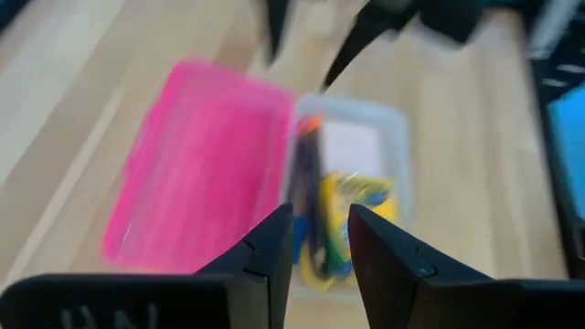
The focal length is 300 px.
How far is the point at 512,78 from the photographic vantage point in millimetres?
474

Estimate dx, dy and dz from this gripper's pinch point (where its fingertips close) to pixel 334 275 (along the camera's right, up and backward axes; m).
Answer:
(0.024, -0.076, -0.152)

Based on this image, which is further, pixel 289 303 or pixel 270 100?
pixel 270 100

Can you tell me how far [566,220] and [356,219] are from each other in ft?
1.390

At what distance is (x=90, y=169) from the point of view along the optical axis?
306 mm

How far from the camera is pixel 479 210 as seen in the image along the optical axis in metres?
0.361

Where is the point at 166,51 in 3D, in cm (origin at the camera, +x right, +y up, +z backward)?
(-16.8, 15.2, -38.4)

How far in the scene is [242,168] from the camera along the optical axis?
0.328 m

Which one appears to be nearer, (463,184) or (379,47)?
(463,184)

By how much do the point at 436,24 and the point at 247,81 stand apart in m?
0.268

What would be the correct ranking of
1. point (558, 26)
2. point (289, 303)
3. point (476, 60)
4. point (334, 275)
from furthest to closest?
point (558, 26)
point (476, 60)
point (289, 303)
point (334, 275)

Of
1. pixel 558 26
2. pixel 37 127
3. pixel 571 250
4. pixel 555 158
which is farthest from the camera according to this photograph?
pixel 558 26

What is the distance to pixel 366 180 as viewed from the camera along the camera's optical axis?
30.6 centimetres

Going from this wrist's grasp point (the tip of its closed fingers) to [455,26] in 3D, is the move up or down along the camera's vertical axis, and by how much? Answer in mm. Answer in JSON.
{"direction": "up", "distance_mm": 93}

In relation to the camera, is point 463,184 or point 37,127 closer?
point 37,127

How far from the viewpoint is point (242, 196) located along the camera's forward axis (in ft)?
1.036

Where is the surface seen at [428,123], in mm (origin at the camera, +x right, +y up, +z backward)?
(182, 60, -404)

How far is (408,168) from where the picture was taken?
36.9 cm

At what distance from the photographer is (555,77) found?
24.22 inches

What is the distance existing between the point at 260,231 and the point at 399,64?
1.426 feet

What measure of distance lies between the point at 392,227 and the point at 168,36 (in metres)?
0.417

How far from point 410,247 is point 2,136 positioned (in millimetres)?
409

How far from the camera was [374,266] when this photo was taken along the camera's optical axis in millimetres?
80

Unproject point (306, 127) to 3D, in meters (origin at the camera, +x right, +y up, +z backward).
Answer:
(0.013, 0.048, -0.349)

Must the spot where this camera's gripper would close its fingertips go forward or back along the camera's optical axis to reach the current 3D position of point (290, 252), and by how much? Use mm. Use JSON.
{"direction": "back", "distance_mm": 19}

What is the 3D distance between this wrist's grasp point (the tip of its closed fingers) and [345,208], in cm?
18.2

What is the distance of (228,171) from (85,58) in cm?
23.5
